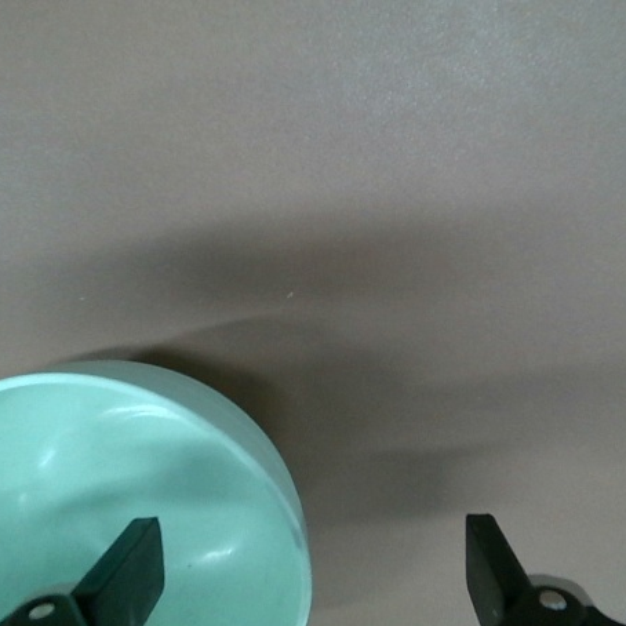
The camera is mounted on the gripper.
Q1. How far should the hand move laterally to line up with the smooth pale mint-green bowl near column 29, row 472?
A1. 112 mm left.

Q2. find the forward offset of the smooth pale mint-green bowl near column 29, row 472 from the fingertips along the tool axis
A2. 41 mm.

